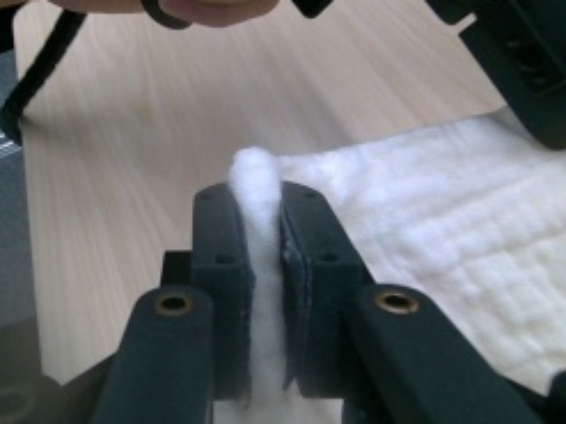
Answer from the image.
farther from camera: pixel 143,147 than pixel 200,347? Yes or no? yes
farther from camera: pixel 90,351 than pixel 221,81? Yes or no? no
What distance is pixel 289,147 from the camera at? It's 0.243 m away.
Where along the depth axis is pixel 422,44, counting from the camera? Roughly 0.273 m.
